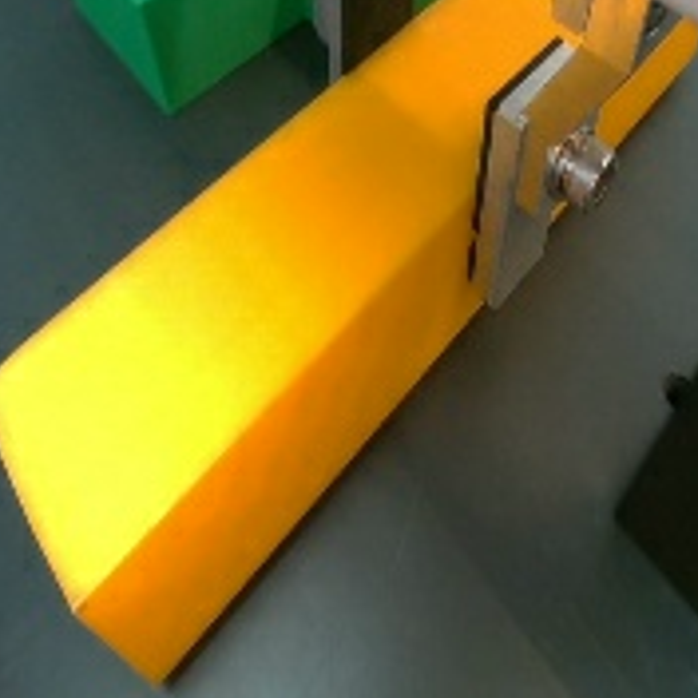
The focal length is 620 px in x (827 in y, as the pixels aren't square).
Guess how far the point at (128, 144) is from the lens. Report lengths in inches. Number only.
7.4
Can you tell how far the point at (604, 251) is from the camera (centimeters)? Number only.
16.3
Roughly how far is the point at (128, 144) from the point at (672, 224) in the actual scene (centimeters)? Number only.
15.8
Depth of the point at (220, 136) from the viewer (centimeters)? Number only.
18.7
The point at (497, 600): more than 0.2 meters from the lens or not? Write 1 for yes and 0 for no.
0
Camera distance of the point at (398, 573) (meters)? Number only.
0.130
